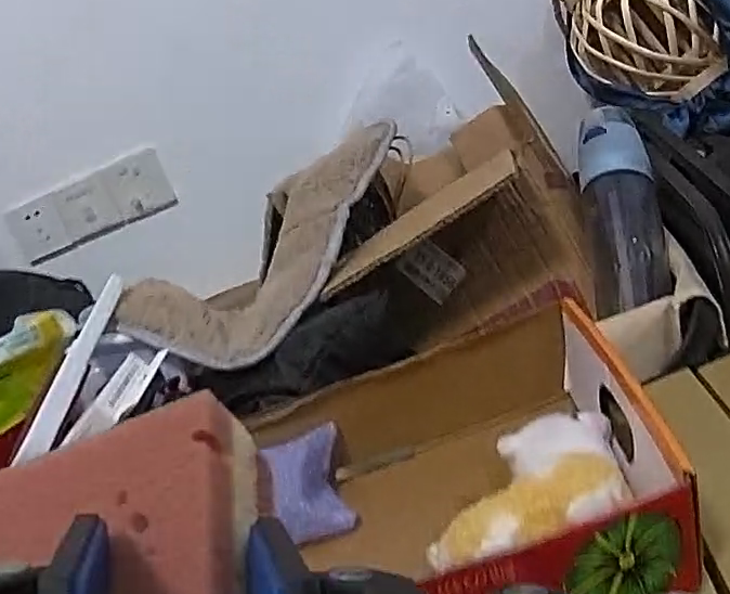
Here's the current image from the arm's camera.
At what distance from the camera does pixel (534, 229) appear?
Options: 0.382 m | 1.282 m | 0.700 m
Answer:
0.700 m
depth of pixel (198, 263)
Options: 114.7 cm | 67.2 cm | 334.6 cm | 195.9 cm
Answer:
114.7 cm
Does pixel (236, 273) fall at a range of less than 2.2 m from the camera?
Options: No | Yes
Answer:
Yes
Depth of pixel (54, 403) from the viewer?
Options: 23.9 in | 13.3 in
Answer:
23.9 in
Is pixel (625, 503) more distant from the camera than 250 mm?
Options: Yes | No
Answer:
Yes
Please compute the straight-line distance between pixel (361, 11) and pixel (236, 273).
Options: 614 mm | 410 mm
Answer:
410 mm
